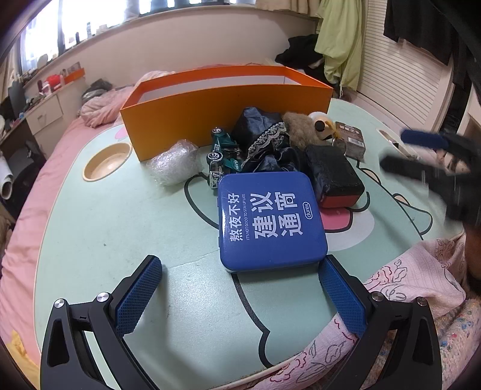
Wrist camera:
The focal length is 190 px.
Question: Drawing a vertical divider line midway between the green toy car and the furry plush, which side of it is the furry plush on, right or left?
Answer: right

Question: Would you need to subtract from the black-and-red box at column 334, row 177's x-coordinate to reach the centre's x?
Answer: yes

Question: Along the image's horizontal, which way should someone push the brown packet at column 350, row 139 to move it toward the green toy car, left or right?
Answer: left

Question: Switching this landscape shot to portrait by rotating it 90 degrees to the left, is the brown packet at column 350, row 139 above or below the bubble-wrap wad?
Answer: above

